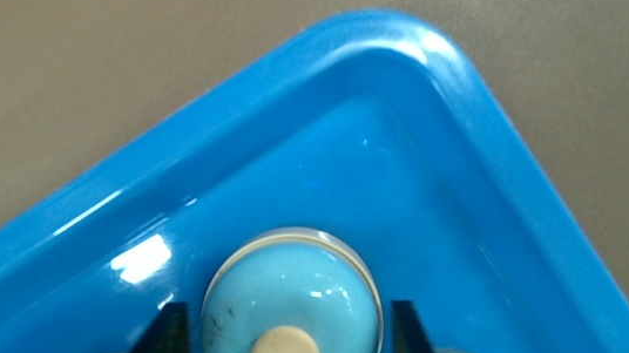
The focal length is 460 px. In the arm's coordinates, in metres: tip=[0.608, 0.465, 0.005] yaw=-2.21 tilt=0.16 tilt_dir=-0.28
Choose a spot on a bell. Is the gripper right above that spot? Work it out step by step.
Bell: at (290, 327)
Spot straight below the gripper: (288, 318)
Offset right in the image ≈ 0.005 m
Offset up in the image ≈ 0.009 m
Image right, in the arm's axes = (cos(yaw), sin(yaw)) = (cos(-2.21), sin(-2.21)) = (-0.597, -0.803)
Image up, in the arm's axes = (-sin(yaw), cos(yaw)) = (0.803, -0.597)
Move = offset right * image right + offset up * image up = 0.005 * (-0.597, -0.803) + 0.009 * (0.803, -0.597) = (0.004, -0.009) m
New position = tip + move = (0.608, 0.465) + (0.004, -0.009) = (0.612, 0.456) m
Length of the move = sqrt(0.004^2 + (-0.009)^2) = 0.010 m
Lined up (within 0.02 m)? 0.010 < 0.02, so yes
